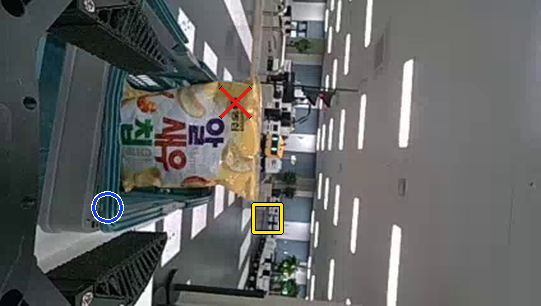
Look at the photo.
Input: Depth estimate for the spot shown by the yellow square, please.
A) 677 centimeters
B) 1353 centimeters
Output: B
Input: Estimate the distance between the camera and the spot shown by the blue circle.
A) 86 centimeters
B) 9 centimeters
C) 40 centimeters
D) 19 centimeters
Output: D
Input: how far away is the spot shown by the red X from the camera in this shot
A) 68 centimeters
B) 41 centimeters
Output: B
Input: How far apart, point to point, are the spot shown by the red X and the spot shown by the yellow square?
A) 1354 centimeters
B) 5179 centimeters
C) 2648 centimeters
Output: A
